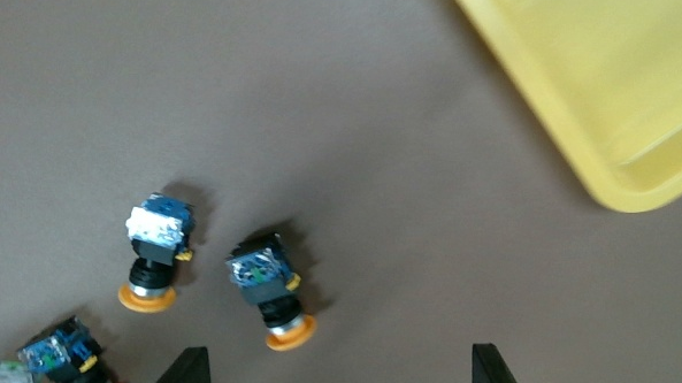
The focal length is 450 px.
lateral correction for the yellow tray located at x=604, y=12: Right by 15.9 centimetres
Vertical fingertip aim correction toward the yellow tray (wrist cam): Up
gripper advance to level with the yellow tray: 13.1 centimetres
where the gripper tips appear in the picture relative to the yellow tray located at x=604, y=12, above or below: Below
